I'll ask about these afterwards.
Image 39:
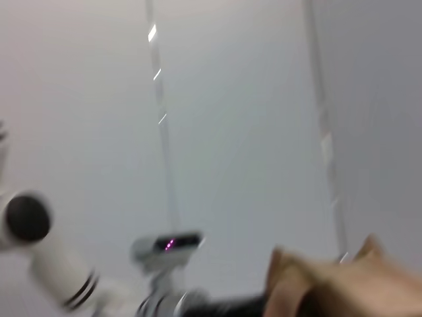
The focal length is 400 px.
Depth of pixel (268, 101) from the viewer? 100.5 centimetres
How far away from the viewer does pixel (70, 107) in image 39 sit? 87.9 centimetres
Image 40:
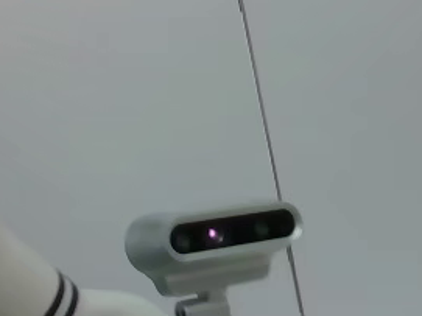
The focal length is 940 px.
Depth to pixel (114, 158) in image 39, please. 89.5 centimetres
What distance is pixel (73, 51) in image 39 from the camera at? 89.0 centimetres
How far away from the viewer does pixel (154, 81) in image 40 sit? 89.8 centimetres
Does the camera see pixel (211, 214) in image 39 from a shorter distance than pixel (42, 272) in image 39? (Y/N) N
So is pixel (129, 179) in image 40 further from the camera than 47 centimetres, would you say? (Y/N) Y
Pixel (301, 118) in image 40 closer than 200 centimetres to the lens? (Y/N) Y
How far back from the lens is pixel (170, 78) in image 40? 89.9 centimetres
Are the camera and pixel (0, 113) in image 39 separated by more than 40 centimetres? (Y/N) Y
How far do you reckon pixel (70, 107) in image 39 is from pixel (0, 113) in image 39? 13.6 centimetres
